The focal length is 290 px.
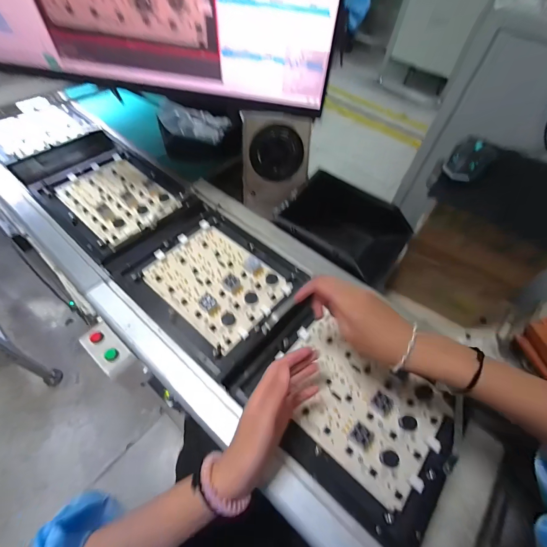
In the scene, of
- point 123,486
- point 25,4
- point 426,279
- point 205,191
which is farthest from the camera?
point 123,486

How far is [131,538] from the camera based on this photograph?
0.962ft

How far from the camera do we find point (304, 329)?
0.45 metres

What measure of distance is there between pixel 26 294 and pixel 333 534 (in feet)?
4.96

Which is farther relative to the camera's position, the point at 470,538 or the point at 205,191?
the point at 205,191

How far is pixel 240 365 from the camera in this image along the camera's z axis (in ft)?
1.37

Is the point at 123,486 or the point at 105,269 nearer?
the point at 105,269

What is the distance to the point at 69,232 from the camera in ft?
1.73

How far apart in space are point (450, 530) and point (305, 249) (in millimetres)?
475

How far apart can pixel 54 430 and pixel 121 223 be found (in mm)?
905

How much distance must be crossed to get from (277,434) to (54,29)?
0.61 meters

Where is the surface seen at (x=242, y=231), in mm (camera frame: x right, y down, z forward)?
(-61, -83, 563)

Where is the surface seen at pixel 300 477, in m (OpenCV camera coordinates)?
(0.033, 0.243, 0.342)

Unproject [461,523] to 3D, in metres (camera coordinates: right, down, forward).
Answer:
(0.268, 0.356, 0.409)

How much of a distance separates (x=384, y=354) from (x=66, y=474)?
3.800 feet

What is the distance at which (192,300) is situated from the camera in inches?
18.89

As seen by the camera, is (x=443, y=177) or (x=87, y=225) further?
(x=87, y=225)

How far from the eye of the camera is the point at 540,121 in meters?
0.52

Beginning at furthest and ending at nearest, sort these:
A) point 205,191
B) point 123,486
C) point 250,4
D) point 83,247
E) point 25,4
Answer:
point 123,486 > point 205,191 > point 83,247 > point 25,4 > point 250,4

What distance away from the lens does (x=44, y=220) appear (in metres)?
0.53

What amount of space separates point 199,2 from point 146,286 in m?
0.39

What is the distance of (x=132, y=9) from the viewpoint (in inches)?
14.08

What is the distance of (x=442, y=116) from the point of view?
0.64 metres
